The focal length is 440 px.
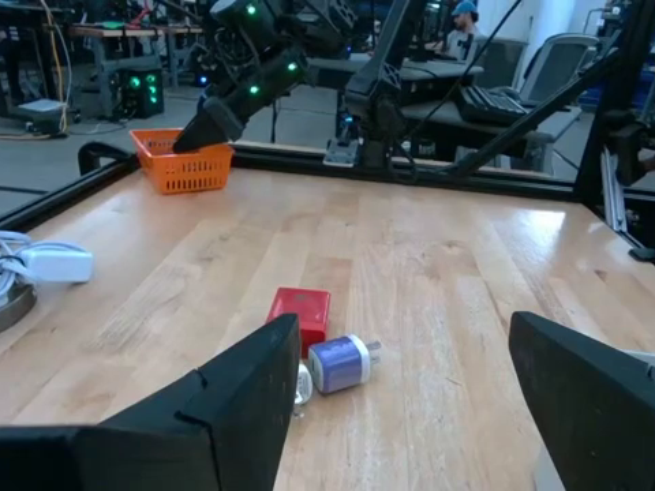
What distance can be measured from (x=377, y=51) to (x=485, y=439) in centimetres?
58.4

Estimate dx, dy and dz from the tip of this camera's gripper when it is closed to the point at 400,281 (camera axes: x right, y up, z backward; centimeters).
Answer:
(5.6, -1.7, -33.9)

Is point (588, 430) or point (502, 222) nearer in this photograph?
point (588, 430)

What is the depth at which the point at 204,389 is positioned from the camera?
0.069 meters

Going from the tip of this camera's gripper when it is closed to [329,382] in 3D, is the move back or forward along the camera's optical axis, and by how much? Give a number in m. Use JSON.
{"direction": "forward", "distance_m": 0.184}

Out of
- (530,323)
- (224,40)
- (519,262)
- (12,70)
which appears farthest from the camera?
(12,70)

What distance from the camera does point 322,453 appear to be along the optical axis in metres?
0.260

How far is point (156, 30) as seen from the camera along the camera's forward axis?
4.461 metres

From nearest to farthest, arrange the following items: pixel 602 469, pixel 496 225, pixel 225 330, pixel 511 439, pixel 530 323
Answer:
pixel 602 469 → pixel 530 323 → pixel 511 439 → pixel 225 330 → pixel 496 225

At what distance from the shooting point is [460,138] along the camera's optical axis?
0.981 metres

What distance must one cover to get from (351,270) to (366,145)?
13.03 inches

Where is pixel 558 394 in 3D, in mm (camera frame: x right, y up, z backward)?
(44, -29, -80)

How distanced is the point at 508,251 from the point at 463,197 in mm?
192

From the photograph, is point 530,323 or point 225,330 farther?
point 225,330

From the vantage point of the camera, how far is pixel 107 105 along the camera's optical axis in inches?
168.78

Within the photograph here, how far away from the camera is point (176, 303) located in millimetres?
391

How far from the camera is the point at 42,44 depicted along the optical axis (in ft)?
12.504

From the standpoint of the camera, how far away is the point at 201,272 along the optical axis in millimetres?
441

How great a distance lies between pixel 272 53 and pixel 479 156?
371 millimetres

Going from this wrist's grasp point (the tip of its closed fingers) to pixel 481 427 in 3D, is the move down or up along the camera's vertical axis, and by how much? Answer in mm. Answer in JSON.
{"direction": "down", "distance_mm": 100}

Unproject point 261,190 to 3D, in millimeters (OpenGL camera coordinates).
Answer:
(-97, 82, -665)

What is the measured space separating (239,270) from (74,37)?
440.5 centimetres

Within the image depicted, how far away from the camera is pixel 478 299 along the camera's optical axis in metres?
0.425

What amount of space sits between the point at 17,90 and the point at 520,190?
4.480 meters

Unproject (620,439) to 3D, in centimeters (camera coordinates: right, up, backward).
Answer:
(4.5, -3.0, -6.3)

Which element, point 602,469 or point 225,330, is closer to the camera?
point 602,469

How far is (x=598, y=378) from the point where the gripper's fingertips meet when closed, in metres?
0.047
